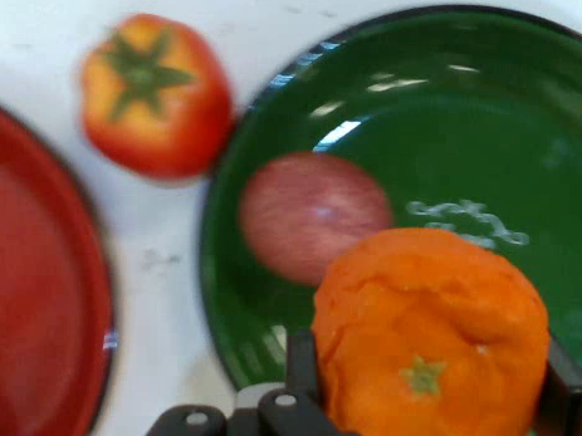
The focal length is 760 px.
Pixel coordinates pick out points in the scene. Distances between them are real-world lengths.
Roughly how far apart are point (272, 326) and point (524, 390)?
0.220 meters

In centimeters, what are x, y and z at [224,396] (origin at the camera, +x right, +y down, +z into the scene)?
(-3.2, 8.7, 36.9)

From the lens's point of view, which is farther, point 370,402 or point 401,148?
point 401,148

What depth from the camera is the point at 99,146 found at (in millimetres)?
340

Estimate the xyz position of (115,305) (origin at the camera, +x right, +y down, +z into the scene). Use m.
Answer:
(-0.089, 0.045, 0.382)

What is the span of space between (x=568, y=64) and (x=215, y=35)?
0.562 feet

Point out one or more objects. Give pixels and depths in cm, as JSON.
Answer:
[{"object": "orange", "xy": [429, 347], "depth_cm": 15.3}]

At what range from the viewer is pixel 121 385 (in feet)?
1.238

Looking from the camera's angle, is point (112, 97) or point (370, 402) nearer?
point (370, 402)

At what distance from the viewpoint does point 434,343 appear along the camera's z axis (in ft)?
0.503

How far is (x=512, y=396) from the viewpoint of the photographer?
0.152m

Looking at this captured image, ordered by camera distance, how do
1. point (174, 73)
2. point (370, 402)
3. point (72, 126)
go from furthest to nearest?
1. point (72, 126)
2. point (174, 73)
3. point (370, 402)

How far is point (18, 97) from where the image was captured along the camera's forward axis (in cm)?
40.3

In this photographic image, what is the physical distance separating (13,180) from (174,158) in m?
0.106

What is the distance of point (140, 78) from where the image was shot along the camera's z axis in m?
0.330

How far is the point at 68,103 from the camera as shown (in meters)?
0.399

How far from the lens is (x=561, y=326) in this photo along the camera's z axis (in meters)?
0.350

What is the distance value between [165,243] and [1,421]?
0.119 m
